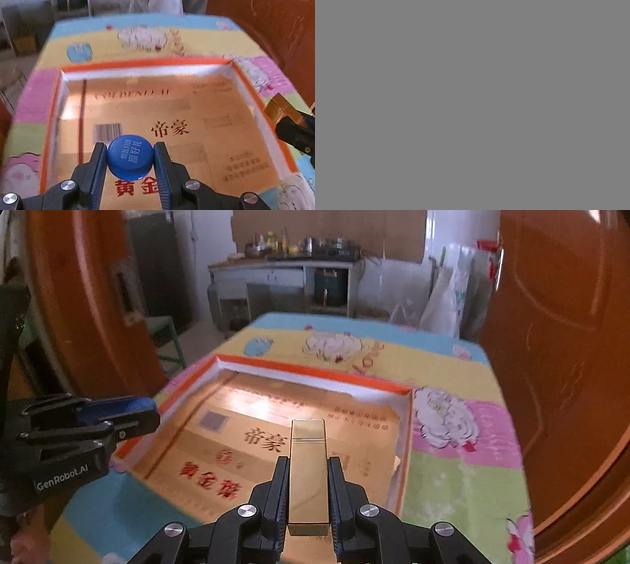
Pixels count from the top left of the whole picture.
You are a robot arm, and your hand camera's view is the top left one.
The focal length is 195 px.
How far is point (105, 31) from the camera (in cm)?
44.1
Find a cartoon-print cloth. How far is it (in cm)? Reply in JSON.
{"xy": [196, 35], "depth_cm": 44.0}
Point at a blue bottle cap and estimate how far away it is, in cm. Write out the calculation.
Location: (130, 156)
Opposite edges: (130, 134), (130, 181)
Size in pixels = 181 - 134 = 47 px
Physical size ~ 2.9 cm
Depth = focal length * physical size / size in pixels = 195 * 2.9 / 47 = 12.0 cm
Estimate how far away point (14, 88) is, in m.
1.384
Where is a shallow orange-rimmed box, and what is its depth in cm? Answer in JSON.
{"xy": [142, 67], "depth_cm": 30.7}
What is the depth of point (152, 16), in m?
0.511
